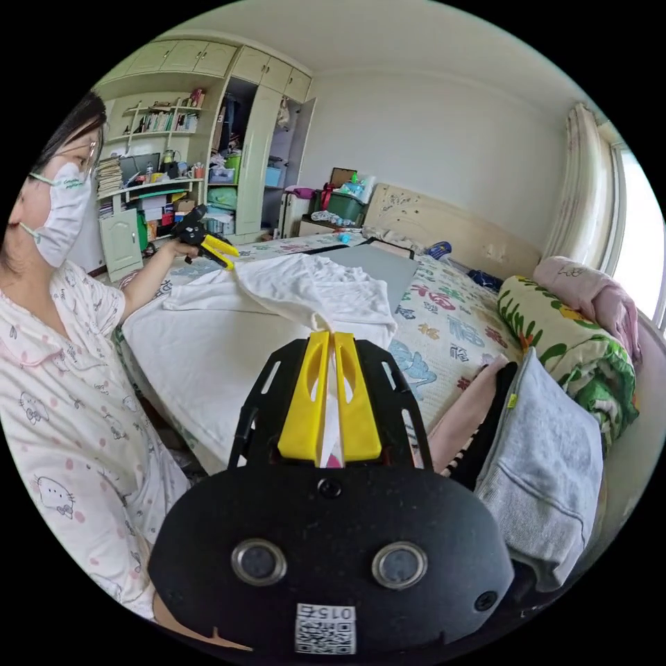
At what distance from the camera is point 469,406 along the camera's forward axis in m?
0.304

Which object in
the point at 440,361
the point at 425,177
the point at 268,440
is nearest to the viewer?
the point at 268,440

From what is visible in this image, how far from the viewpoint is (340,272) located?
2.415 ft

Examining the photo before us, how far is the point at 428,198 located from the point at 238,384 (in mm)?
2592

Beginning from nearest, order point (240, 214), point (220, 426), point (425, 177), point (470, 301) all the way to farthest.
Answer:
point (220, 426) < point (470, 301) < point (425, 177) < point (240, 214)

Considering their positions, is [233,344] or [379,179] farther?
[379,179]

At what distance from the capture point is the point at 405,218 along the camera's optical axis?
2006 mm

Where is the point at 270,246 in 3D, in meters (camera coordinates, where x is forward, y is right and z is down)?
(0.989, -0.347, -0.504)

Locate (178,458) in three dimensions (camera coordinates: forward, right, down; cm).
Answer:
(43.4, -49.0, 38.1)

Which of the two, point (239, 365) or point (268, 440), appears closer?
point (268, 440)

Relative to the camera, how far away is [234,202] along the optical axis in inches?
83.08

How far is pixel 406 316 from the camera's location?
59.9cm

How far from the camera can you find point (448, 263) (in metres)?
1.857

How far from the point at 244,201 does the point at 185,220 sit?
8.266ft

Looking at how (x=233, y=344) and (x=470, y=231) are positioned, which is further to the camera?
(x=470, y=231)

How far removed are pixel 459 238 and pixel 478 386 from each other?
2.239m

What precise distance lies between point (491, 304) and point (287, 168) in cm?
331.0

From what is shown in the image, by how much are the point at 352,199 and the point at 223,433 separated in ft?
8.231

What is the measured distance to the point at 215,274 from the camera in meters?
0.552

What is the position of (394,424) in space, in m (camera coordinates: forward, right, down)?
(0.067, 0.022, 0.032)

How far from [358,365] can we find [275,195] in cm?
357.4

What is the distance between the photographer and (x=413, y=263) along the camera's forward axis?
1350 mm

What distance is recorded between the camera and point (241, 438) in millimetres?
61
